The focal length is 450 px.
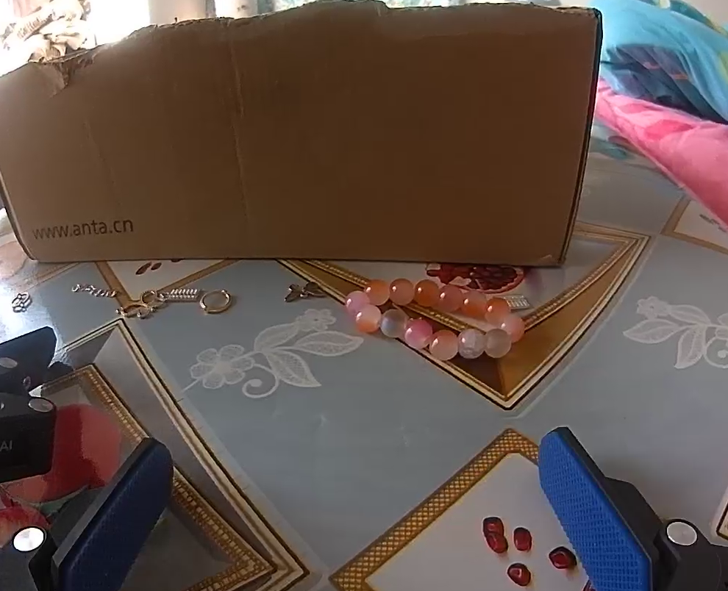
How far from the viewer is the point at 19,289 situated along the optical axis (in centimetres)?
19.6

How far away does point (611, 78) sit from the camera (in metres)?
0.45

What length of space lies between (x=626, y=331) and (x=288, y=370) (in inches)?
4.83

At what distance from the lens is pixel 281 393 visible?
5.36 inches

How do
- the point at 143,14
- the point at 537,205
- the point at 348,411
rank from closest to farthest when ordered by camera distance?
the point at 348,411, the point at 537,205, the point at 143,14

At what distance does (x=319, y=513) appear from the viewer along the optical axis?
4.02 inches

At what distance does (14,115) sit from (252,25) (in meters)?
0.14

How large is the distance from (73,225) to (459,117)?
194mm

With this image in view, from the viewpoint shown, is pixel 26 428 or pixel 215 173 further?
pixel 215 173

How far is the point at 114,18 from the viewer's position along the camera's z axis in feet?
5.11

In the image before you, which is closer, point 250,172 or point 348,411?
point 348,411

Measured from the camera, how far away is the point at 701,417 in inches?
4.24

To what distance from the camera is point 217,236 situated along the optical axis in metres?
0.20

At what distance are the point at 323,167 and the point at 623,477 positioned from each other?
15.0cm

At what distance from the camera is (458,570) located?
0.09m

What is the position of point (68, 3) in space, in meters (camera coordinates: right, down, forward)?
(-1.479, -1.510, 1.553)

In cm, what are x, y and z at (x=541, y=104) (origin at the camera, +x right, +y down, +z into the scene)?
(6.5, -7.1, 14.7)

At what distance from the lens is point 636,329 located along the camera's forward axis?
14.7cm

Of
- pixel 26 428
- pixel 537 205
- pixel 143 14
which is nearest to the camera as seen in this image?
pixel 26 428

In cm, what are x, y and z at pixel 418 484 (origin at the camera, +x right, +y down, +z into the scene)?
(1.4, 4.9, 10.8)

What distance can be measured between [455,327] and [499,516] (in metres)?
0.07

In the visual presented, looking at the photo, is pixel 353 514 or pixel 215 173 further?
pixel 215 173

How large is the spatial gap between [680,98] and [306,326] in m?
0.54
